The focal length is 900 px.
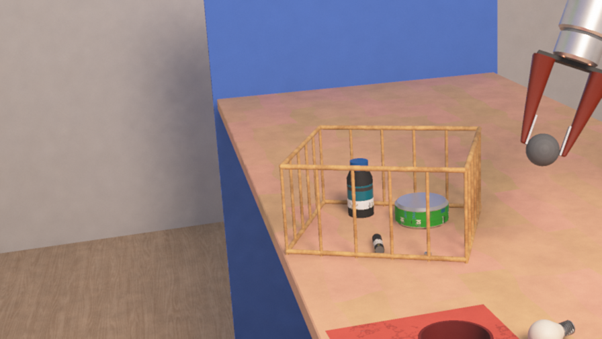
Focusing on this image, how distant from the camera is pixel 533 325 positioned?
100.0cm

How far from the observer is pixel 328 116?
2149 millimetres

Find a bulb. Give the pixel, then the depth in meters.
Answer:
(550, 329), 0.988 meters

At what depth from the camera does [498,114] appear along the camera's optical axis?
2.065m

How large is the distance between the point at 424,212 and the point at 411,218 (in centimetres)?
2.4

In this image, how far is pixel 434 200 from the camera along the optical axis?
1.417 meters

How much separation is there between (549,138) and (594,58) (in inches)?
4.49

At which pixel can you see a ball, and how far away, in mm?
(542, 149), 1142 mm

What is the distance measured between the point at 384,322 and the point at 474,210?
13.45 inches

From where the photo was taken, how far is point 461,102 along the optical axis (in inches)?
86.79

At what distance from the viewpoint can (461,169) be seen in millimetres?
1218

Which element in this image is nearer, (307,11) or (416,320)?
(416,320)

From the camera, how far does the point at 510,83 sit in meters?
2.378

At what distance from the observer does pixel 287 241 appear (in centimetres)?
132.4

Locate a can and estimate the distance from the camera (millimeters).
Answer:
[416,210], 1384 millimeters

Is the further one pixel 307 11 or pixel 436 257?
pixel 307 11

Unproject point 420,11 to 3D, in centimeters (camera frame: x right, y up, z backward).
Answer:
(32.6, 43.3, -245.3)

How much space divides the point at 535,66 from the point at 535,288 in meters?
0.287

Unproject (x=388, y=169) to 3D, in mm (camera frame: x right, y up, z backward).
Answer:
(121, 0, -1246)

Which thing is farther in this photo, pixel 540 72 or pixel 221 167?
pixel 221 167

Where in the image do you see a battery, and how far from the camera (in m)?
(377, 243), 1.311 m
